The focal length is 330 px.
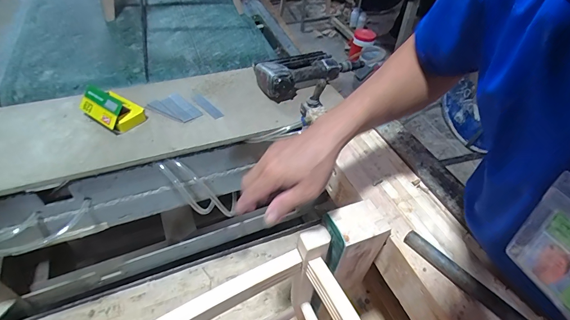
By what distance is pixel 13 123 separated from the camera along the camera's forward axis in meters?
0.651

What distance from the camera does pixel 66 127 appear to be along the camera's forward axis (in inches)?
25.41

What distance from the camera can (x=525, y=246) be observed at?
0.787ft

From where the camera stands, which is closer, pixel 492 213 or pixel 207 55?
pixel 492 213

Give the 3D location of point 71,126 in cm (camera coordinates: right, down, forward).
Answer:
(-42.5, -6.7, 64.8)

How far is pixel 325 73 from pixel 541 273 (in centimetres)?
63.8

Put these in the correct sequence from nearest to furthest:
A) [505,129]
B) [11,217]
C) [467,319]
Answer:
[505,129]
[467,319]
[11,217]

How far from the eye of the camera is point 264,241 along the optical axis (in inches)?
38.06

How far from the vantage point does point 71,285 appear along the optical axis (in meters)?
0.804

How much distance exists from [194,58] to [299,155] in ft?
2.550

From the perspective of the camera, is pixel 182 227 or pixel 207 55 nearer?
pixel 182 227

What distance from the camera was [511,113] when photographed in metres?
0.271

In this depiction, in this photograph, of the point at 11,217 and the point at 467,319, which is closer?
the point at 467,319

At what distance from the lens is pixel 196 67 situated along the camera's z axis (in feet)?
3.393

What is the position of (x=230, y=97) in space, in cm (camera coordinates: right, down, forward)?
(-13.0, -14.8, 77.4)

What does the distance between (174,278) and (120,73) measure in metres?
0.608

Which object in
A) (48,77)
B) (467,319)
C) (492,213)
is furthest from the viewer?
(48,77)

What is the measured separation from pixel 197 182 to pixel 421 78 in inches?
19.26

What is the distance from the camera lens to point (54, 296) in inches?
31.38

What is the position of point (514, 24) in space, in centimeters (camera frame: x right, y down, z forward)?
(17.8, -10.5, 25.3)

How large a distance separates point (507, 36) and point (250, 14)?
3.995 feet

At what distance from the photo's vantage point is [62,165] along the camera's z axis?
1.885 ft

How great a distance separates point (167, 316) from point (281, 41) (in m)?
1.000
